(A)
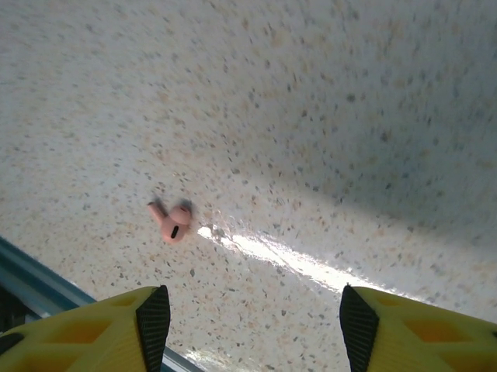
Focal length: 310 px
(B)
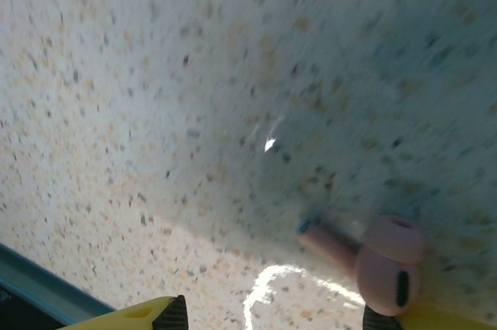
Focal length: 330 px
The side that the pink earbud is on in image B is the right.
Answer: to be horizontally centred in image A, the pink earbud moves right.
